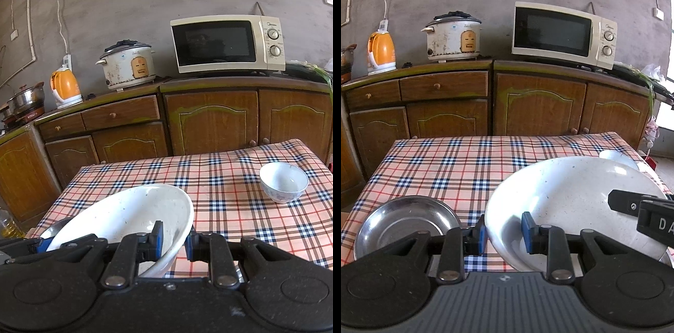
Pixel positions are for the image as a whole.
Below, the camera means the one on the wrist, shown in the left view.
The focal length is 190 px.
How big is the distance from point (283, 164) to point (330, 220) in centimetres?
19.5

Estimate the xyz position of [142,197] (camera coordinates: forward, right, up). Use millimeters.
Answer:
(195, -25, -32)

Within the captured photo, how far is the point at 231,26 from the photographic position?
58.0 centimetres

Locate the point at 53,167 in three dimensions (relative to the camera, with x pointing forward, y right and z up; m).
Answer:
(1.078, -0.725, 0.004)

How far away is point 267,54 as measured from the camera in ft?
1.95

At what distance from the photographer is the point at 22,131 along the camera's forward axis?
870 millimetres

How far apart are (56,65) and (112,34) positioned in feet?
1.79

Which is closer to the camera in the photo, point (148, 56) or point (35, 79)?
point (148, 56)

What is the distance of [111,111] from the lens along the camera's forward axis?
776 mm

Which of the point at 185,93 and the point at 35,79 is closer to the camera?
the point at 185,93

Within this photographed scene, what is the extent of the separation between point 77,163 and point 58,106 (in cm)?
36.1

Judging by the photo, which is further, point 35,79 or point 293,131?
point 35,79

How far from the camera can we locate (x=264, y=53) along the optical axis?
593 millimetres

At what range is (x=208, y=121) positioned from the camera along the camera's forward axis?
735 millimetres

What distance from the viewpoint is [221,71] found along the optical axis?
0.72 metres

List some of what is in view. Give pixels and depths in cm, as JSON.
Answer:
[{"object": "small white patterned bowl", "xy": [283, 182], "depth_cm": 43.0}]

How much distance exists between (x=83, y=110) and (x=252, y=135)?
74.9 centimetres

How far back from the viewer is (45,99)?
128.2 cm
